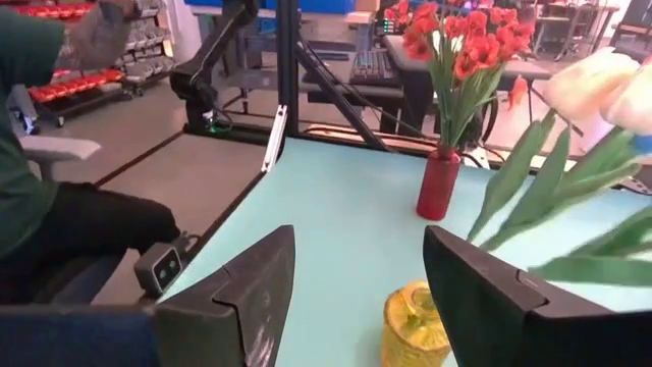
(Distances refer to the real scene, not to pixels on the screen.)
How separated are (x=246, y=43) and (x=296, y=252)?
3076 mm

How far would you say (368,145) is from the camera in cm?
78.3

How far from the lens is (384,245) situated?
0.515 meters

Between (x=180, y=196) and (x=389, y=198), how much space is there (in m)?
1.777

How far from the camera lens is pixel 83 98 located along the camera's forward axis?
10.632 feet

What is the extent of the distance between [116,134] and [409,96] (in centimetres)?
273.9

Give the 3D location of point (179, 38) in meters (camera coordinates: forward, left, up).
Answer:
(4.004, 1.850, 1.796)

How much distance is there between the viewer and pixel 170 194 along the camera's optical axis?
2.074 meters

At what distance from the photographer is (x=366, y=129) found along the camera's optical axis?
0.706 m

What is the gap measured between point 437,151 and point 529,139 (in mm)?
290

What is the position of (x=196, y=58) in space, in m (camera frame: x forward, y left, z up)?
(0.780, 0.321, 0.301)

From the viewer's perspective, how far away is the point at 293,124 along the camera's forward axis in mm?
741

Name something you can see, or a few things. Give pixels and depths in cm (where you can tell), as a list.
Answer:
- yellow vase (414,326): 30.7 cm
- seated person (26,204)

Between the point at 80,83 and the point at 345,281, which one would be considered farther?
the point at 80,83

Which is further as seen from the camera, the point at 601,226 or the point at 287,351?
the point at 601,226

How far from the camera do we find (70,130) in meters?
2.821

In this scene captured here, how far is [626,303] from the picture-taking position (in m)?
0.438

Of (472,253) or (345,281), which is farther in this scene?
(345,281)
